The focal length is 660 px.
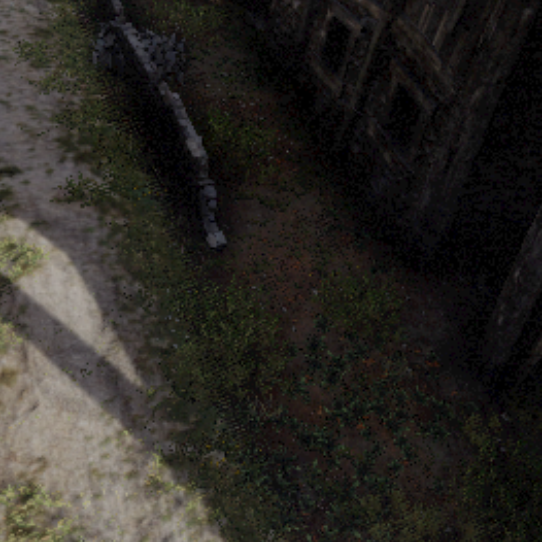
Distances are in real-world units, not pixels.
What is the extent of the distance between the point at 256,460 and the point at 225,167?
4.97 m

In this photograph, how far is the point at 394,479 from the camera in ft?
26.8

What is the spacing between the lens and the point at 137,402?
7.84 meters

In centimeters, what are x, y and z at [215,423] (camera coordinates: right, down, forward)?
(-64, 167, 802)

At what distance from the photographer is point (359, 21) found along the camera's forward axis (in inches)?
435

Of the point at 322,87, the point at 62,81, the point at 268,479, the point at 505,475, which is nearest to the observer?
the point at 268,479

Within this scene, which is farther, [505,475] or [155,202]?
[155,202]

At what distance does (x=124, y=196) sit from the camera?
396 inches

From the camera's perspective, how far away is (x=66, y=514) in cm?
695

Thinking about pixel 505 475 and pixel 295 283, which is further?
pixel 295 283

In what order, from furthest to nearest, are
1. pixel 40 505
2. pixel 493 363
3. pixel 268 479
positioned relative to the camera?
pixel 493 363
pixel 268 479
pixel 40 505

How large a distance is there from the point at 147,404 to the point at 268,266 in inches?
114

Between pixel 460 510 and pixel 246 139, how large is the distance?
6357 millimetres

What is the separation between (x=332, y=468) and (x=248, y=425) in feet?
3.56

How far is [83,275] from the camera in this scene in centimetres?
880

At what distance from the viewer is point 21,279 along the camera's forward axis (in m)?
8.56

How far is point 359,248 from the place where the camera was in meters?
10.7

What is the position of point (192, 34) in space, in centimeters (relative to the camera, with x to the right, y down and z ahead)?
(-175, -531, 1398)

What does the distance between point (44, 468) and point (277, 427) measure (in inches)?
102

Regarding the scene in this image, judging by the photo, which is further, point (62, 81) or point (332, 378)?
point (62, 81)

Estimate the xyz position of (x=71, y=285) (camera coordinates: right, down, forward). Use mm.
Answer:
(-2577, 124, 8647)

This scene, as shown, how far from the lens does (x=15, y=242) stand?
8.94 meters

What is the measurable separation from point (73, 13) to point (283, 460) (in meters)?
10.3
